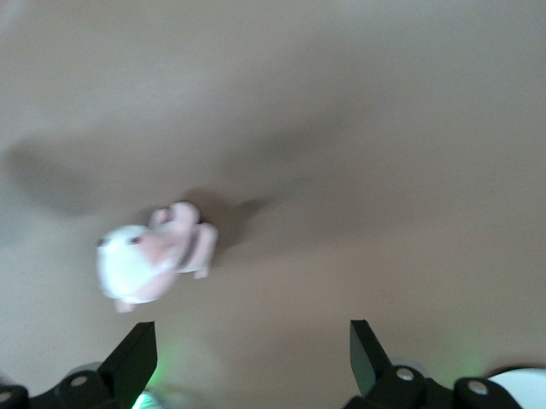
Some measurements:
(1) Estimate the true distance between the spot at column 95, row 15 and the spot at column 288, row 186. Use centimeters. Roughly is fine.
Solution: 35cm.
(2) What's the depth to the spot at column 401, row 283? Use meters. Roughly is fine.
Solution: 0.54m.
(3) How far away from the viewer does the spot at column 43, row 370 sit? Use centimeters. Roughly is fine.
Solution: 115cm.
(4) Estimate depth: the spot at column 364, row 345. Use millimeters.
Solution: 125mm.
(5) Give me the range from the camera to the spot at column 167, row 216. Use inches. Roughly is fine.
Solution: 23in.
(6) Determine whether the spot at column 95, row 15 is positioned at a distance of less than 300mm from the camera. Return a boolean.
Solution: False
